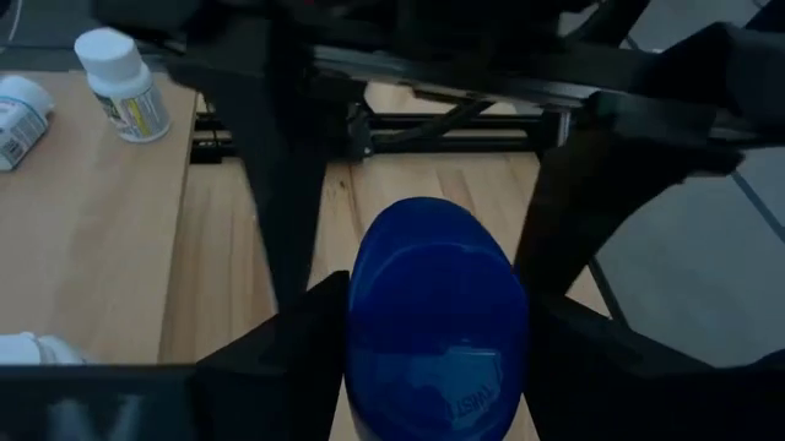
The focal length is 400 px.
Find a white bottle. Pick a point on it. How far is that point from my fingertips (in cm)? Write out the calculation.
Where the fingertips would meet: pixel (432, 293), depth ≈ 11.0 cm
White bottle: pixel (120, 83), depth ≈ 34.7 cm
Ahead = object depth - fingertip depth = 34.7 - 11.0 = 23.7 cm
Right of the fingertips ≈ -25.3 cm
Down from the fingertips ≈ -14.3 cm
Total distance = √(ahead² + right² + down²) = √(23.7² + (-25.3)² + (-14.3)²) = 37.5 cm
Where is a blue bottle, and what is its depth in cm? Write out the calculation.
Location: (437, 330)
Edges: (348, 317), (526, 321)
Size in the image = √((526 - 348)² + (321 - 317)²) = 178 px
Actual size ≈ 3.8 cm
Depth = focal length · actual size / size in the image = 400 · 3.8 / 178 = 8.5 cm
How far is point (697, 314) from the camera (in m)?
1.60
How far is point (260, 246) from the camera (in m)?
0.52
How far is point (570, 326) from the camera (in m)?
0.07
